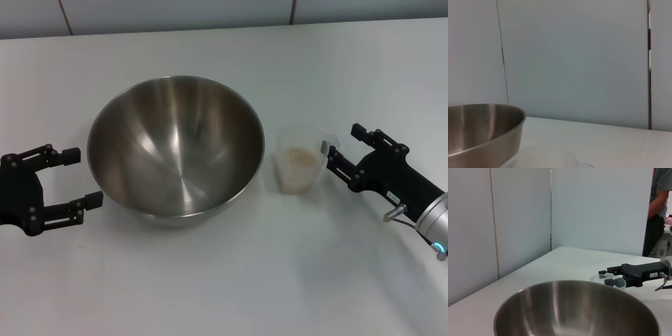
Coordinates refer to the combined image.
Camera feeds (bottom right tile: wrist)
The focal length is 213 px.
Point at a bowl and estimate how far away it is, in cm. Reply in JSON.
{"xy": [577, 311], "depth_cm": 38.1}
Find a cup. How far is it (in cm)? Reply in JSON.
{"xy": [608, 280], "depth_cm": 46.5}
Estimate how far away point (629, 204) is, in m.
0.806
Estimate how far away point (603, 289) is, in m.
0.368
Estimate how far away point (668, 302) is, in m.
0.495
